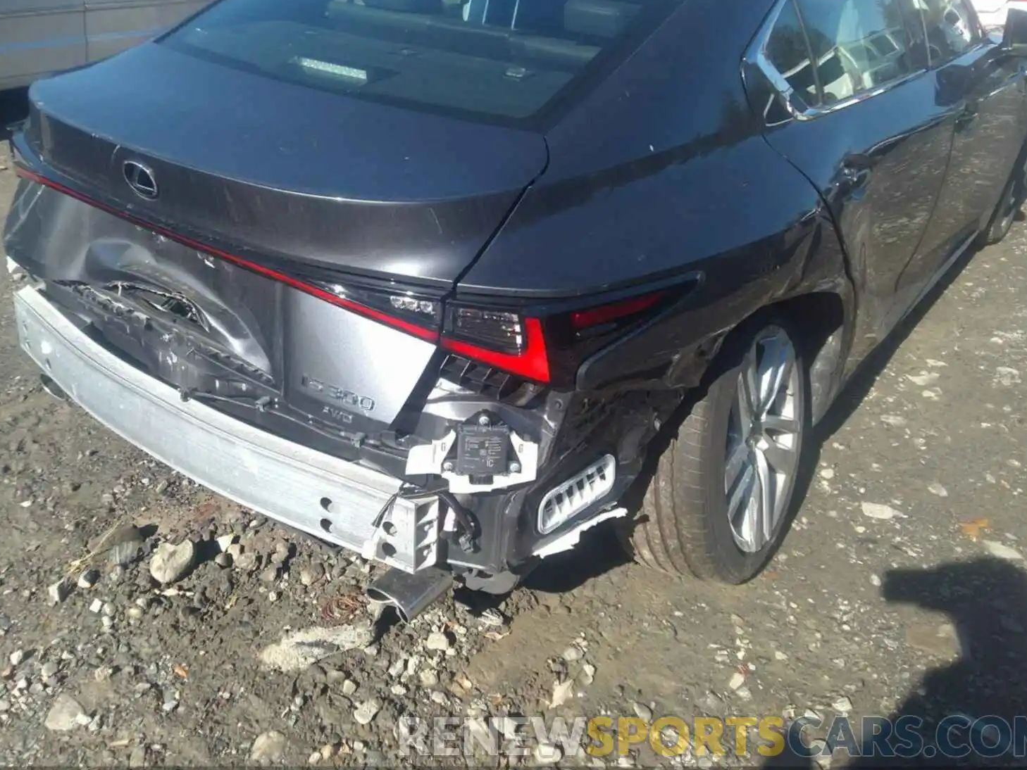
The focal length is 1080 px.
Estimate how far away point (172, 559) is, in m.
2.840
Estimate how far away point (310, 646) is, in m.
2.629
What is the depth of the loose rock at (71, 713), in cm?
239.6
